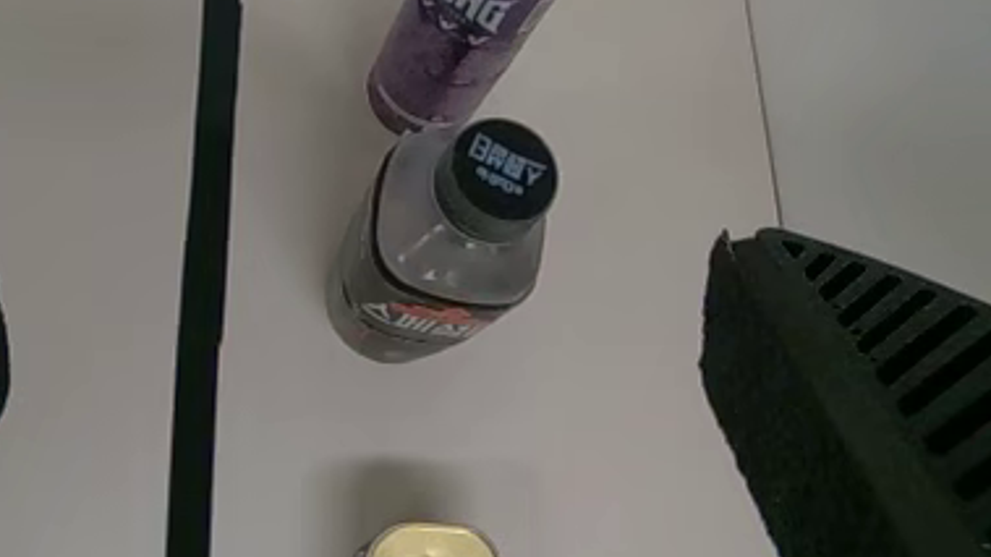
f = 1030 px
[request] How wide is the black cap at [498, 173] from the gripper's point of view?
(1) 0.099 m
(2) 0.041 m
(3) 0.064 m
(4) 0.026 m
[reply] (2)
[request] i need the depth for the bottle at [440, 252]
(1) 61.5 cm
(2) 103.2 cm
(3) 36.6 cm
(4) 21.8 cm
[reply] (3)
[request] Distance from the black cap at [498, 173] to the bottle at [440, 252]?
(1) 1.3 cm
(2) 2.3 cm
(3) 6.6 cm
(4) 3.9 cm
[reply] (4)
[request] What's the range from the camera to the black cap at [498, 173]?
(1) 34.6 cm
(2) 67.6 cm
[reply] (1)
